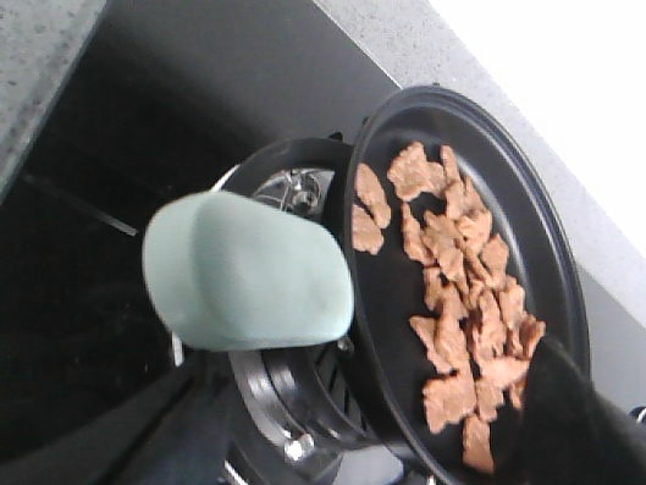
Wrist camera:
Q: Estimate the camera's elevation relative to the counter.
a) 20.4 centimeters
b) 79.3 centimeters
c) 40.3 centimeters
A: a) 20.4 centimeters
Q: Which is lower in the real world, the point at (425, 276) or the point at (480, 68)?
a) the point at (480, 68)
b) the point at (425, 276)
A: a) the point at (480, 68)
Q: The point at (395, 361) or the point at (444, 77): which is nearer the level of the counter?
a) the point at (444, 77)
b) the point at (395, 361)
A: a) the point at (444, 77)
